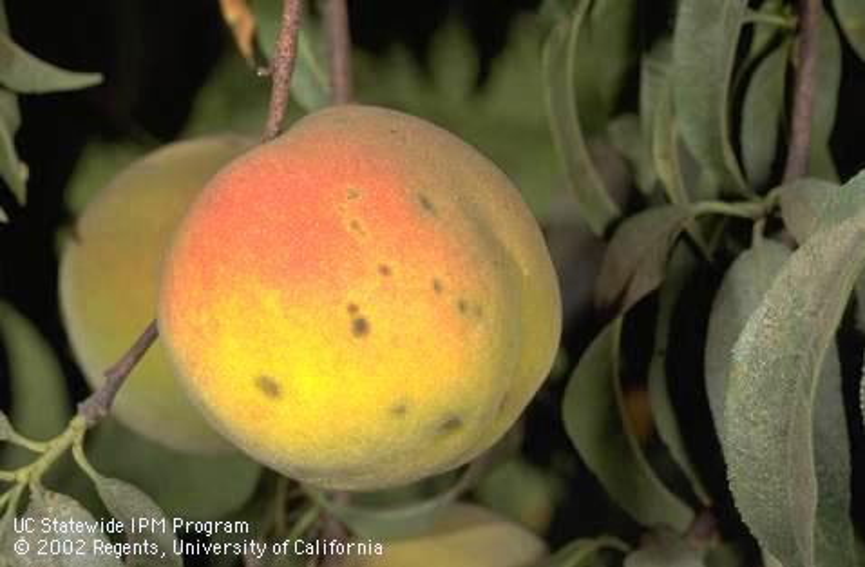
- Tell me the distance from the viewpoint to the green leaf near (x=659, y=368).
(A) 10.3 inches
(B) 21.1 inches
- B
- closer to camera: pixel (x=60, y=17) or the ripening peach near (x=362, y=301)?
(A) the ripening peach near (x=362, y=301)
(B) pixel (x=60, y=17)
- A
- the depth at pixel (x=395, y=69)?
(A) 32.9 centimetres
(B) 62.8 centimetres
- B
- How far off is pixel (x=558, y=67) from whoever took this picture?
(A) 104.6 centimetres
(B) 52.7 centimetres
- B
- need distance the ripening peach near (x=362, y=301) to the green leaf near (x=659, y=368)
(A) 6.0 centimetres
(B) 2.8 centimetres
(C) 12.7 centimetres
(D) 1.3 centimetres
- C
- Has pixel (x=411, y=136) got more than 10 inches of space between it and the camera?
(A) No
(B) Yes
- B
